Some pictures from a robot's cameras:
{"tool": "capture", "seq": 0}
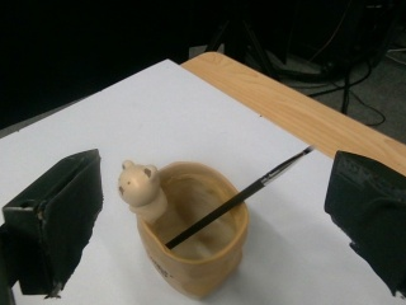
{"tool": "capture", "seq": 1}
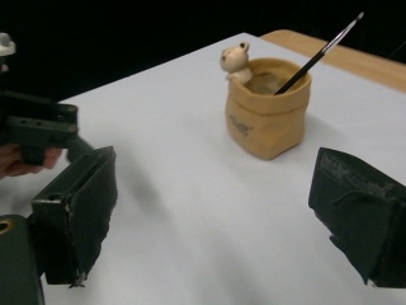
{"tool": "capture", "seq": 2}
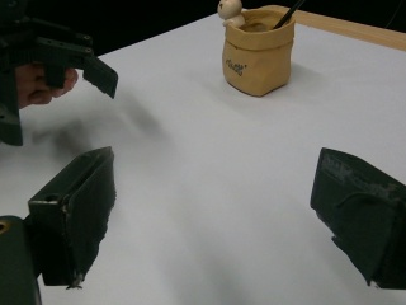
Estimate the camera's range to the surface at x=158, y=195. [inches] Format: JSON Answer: {"answer_in": 9.5}
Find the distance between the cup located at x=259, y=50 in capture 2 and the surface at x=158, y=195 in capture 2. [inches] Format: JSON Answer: {"answer_in": 7.1}
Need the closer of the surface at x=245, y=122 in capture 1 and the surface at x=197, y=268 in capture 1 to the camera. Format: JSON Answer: {"answer": "surface at x=197, y=268 in capture 1"}
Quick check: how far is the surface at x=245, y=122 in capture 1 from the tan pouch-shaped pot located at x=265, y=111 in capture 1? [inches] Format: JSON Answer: {"answer_in": 1.1}
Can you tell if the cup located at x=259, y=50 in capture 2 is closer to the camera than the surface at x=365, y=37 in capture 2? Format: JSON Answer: {"answer": true}
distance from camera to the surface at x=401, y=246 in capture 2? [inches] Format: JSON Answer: {"answer_in": 2.8}
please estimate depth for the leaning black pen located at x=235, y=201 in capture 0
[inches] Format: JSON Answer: {"answer_in": 7.0}
